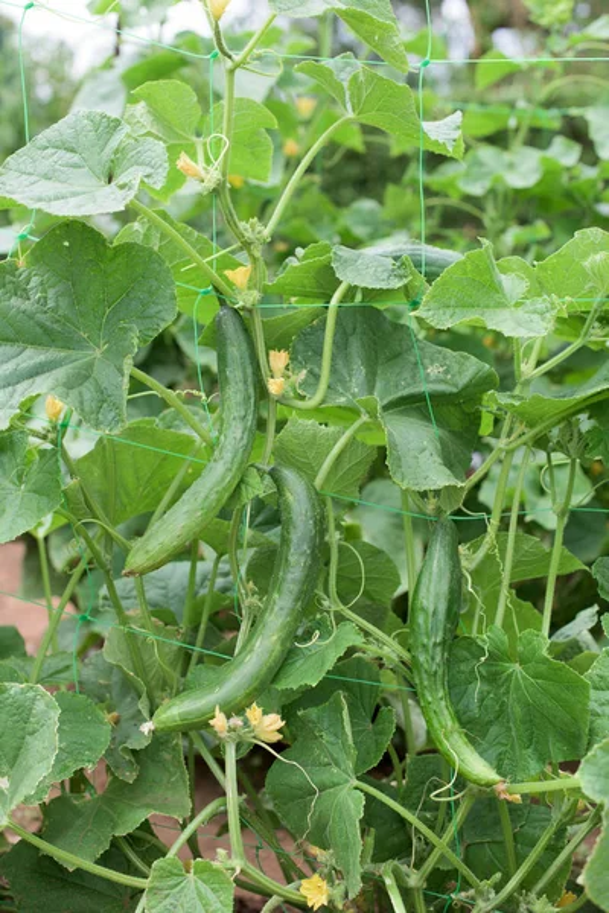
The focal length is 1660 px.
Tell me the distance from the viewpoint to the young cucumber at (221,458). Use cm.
145.3
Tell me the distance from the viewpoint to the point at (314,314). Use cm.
157.2
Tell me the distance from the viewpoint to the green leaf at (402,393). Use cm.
153.9
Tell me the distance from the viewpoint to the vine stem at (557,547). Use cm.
152.3
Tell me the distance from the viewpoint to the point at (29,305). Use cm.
146.6
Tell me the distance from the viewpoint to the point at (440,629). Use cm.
145.3
